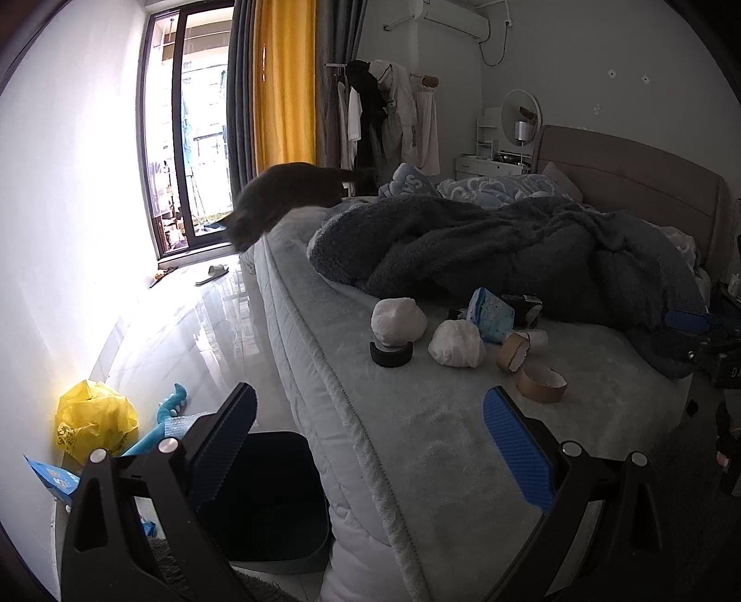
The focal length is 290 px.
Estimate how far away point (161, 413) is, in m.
0.683
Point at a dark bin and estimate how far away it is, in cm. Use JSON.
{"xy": [264, 500], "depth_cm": 47.6}
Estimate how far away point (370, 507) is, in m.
0.200
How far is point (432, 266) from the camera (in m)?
0.385
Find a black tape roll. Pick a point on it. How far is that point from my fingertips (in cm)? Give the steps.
Where the fingertips would meet: pixel (368, 381), depth ≈ 13.1 cm
Black tape roll: pixel (392, 354), depth ≈ 31.2 cm
Forward = object depth - fingertip depth = 31.2 - 13.1 = 18.1 cm
Right of the fingertips ≈ 2.6 cm
Down from the fingertips ≈ 1.8 cm
Straight-line distance = sqrt(forward^2 + right^2 + down^2) = sqrt(18.1^2 + 2.6^2 + 1.8^2) = 18.4 cm
